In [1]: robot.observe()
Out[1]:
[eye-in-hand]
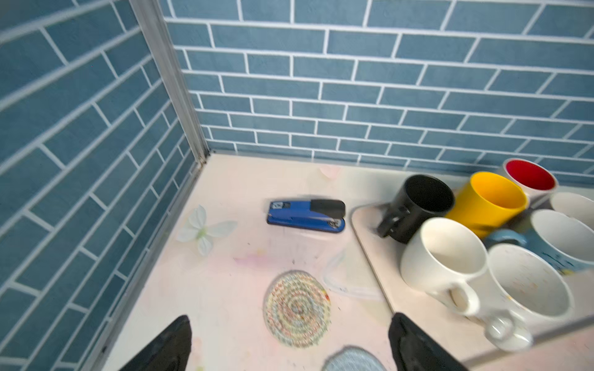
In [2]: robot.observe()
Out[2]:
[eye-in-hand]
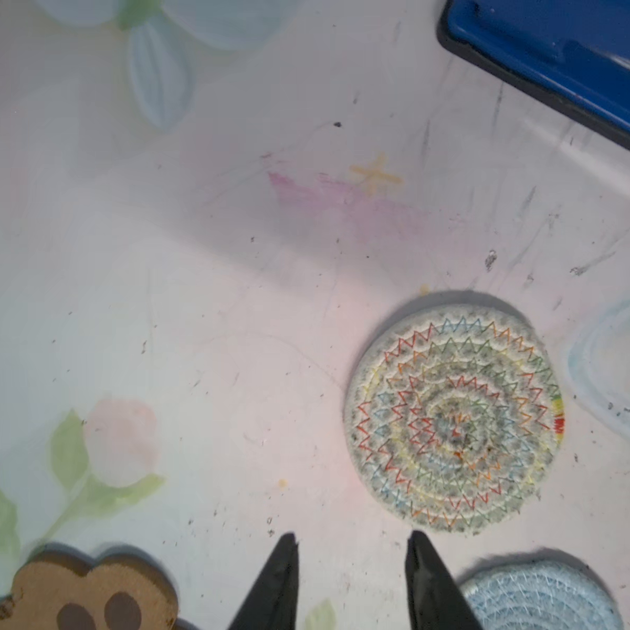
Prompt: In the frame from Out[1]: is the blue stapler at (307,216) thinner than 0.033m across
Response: No.

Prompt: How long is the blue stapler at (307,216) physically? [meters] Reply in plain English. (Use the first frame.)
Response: Physically, the blue stapler at (307,216) is about 0.141m in length.

